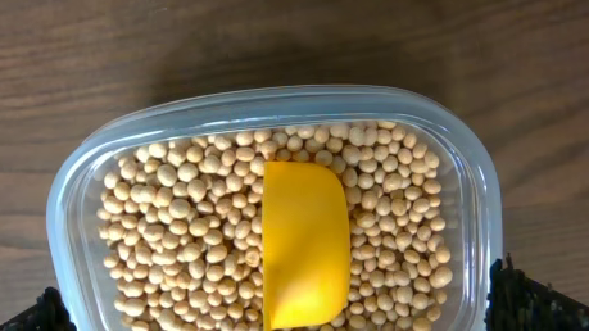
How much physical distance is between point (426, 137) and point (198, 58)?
11.5 cm

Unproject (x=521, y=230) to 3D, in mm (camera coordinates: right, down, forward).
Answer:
(117, 34, 223)

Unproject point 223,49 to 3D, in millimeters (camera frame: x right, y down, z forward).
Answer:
(-35, -57, 201)

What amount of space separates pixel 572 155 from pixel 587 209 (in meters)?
0.030

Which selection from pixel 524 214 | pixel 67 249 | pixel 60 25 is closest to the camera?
pixel 67 249

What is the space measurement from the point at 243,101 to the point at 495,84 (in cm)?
13.2

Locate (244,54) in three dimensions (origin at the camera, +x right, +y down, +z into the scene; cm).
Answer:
(-2.5, -5.4, 20.2)

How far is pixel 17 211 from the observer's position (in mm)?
220

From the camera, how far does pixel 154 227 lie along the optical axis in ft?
0.522

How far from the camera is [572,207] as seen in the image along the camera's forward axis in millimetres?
220

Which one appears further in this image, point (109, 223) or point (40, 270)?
point (40, 270)

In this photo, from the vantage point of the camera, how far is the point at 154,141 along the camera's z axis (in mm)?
144

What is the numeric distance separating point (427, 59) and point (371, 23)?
3.2cm

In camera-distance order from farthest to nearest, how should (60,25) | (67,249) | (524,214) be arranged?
1. (524,214)
2. (60,25)
3. (67,249)

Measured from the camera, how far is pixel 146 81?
20.4 cm

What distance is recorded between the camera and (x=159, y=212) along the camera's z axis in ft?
0.518

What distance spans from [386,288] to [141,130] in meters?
0.115

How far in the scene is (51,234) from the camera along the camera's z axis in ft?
0.475

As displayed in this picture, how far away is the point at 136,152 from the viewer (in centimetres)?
15.3

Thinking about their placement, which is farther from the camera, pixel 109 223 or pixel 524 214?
pixel 524 214

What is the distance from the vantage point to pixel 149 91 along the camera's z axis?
205 millimetres

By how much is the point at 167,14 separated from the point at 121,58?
0.032 metres

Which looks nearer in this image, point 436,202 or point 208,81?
point 436,202
